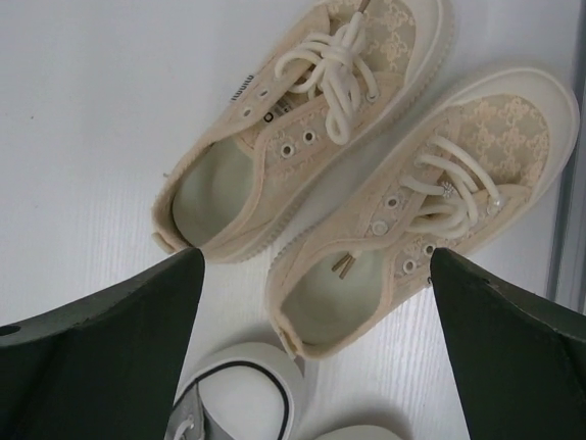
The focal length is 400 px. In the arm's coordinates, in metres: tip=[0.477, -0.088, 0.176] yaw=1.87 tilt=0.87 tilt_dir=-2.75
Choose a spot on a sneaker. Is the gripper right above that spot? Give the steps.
Sneaker: pixel (350, 67)
Spot straight below the gripper: (332, 236)
Error right in the image ~ 0.010 m
Error up in the image ~ 0.093 m
Image right, in the arm's axes = (cos(yaw), sin(yaw)) = (cos(1.87), sin(1.87)) = (-0.295, 0.956)
Image up, in the arm's axes = (-sin(yaw), cos(yaw)) = (-0.956, -0.295)
Move = error right * image right + error up * image up = 0.010 * (-0.295, 0.956) + 0.093 * (-0.956, -0.295) = (-0.092, -0.018) m
Goal = tip + move = (0.477, -0.088) + (-0.092, -0.018) = (0.385, -0.106) m
Length of the move = sqrt((-0.092)**2 + (-0.018)**2) = 0.094 m
Lined up (within 0.02 m)? 0.094 >= 0.02, so no
